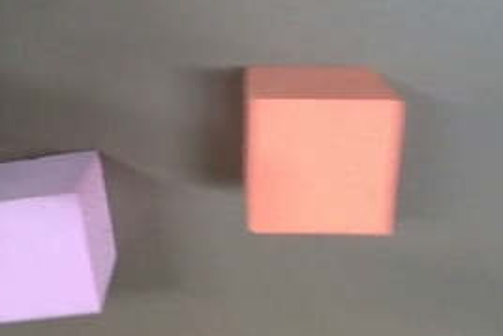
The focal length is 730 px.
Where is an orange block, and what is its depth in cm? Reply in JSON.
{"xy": [323, 124], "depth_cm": 29.7}
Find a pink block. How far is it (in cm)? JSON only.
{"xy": [27, 224], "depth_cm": 31.5}
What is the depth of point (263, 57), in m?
0.350
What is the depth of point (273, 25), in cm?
34.5
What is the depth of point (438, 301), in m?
0.387
